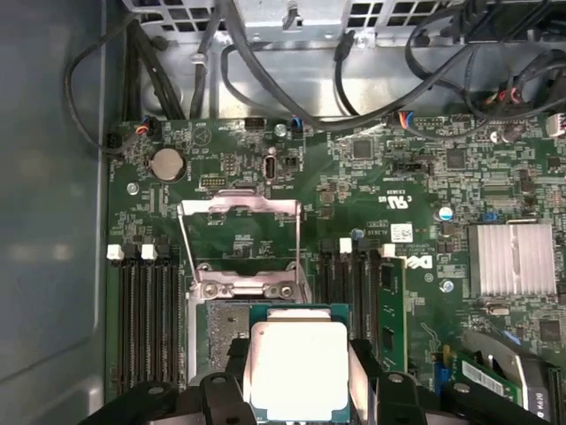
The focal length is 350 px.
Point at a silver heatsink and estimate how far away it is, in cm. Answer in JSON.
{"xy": [511, 256], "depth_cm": 20.2}
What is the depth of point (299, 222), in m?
0.204
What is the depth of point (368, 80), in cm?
23.8
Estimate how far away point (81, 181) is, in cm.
20.1
